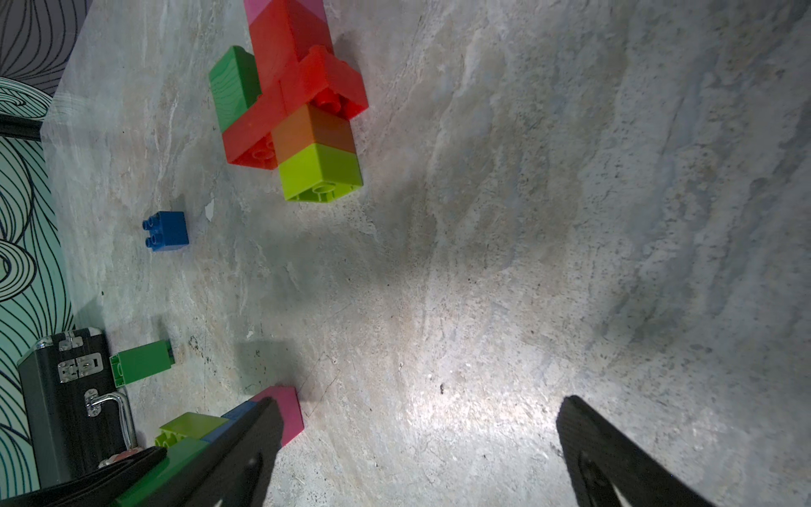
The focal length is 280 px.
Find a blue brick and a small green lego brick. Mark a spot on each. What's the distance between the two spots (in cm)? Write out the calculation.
Blue brick: pixel (167, 238), depth ≈ 27.2 cm
Small green lego brick: pixel (319, 175), depth ≈ 14.7 cm
Gap across the image ≈ 18.9 cm
Depth gap = 27.2 − 14.7 = 12.5 cm
Straight-line distance = √(gap across the image² + depth gap²) = √(18.9² + 12.5²) = 22.7 cm
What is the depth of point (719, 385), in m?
0.10
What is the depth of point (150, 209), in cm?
32.4
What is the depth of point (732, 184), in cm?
9.7
